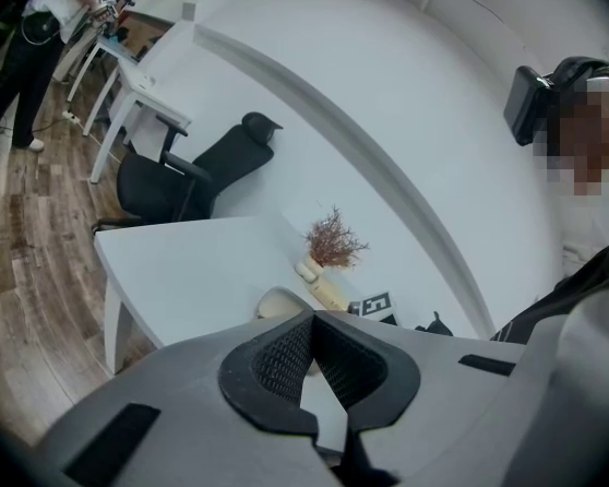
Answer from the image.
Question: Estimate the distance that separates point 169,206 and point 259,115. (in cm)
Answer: 78.8

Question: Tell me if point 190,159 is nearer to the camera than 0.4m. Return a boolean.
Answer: False

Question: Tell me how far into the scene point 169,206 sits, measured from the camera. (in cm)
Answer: 70.4

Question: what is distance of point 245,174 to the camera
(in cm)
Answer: 85.5

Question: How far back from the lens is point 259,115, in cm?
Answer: 88.5

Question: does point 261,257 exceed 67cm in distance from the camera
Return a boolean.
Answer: False

